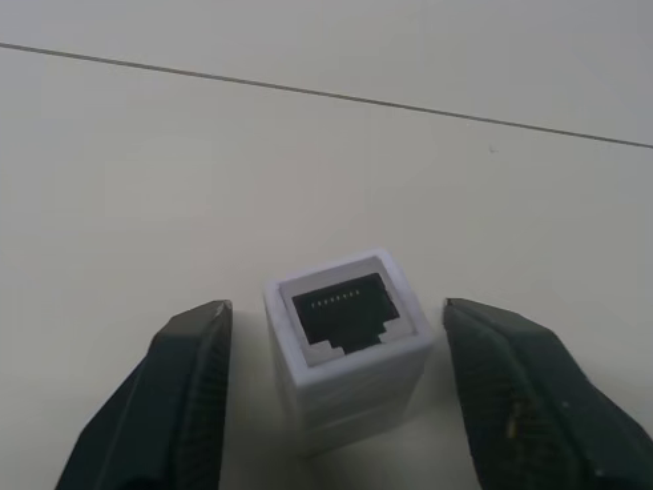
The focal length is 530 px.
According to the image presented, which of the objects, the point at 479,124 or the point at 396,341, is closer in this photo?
the point at 396,341

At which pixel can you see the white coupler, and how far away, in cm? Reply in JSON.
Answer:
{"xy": [346, 334], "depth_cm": 8.7}

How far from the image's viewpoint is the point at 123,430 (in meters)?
0.059

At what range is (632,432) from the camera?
64mm

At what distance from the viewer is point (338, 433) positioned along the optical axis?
98 mm

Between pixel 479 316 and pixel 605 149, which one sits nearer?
pixel 479 316

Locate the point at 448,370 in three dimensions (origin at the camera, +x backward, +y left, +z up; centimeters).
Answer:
(-11.2, -2.6, -2.7)

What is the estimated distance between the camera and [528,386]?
0.070 meters

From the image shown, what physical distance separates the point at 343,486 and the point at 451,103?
116 mm

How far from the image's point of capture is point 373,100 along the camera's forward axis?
16.3cm

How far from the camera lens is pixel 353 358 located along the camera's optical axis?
0.276ft

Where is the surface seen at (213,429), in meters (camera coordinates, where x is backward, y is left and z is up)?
(-0.086, 0.019, -0.031)

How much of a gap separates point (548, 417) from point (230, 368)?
0.213 ft

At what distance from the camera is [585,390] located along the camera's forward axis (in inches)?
2.64

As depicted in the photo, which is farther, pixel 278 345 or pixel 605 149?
pixel 605 149

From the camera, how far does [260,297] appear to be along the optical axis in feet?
0.383

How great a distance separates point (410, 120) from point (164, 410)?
0.395ft

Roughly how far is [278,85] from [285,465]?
0.113 meters
